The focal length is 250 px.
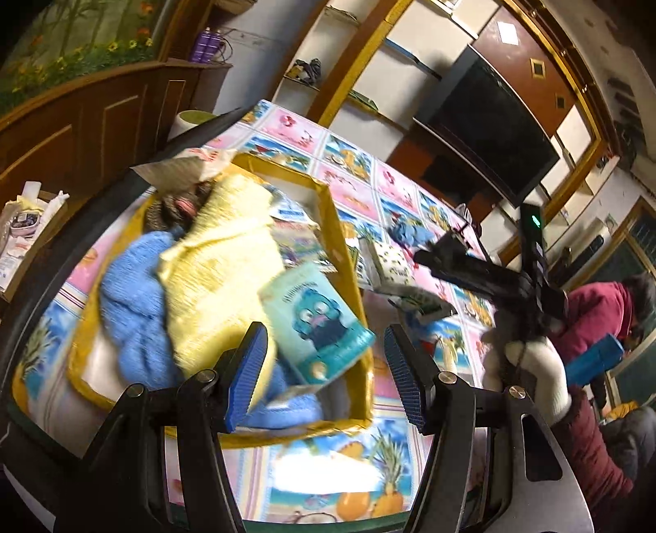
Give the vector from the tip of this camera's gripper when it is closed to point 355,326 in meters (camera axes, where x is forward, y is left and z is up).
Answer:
(0.028, -0.019, -0.002)

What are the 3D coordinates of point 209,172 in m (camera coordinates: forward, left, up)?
(0.199, 0.104, 0.086)

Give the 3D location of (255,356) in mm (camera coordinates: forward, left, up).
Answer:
(99, 29, -37)

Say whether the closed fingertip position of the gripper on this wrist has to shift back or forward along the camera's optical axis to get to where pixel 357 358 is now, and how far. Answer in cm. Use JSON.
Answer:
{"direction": "forward", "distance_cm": 2.0}

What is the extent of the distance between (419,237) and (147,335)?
0.416m

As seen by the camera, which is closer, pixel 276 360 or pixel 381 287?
pixel 276 360

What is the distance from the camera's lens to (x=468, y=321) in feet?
1.225

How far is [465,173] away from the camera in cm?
162.5

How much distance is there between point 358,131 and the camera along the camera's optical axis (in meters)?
1.504

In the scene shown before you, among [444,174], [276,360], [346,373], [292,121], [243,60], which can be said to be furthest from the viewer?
[444,174]

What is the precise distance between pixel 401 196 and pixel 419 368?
56.6 centimetres

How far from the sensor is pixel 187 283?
12.0 centimetres

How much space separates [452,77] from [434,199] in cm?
109.6

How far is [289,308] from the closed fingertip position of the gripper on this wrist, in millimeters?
34

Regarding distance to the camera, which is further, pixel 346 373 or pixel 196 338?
pixel 346 373

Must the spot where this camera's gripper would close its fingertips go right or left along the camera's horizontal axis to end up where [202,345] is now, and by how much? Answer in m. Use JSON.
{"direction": "left", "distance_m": 0.058}

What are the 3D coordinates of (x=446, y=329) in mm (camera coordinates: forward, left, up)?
(324, -173, -88)

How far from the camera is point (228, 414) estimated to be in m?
0.064

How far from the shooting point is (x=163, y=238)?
14.8cm

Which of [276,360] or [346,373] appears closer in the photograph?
[276,360]

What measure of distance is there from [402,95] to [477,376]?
1.659 metres

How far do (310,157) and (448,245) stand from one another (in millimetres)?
326

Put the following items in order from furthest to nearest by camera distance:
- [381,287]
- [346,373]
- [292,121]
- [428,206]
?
[428,206]
[292,121]
[381,287]
[346,373]

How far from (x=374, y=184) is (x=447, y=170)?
1.451 metres

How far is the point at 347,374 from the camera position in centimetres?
16.9

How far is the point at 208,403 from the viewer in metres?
0.065

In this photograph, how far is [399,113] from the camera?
1.403 metres
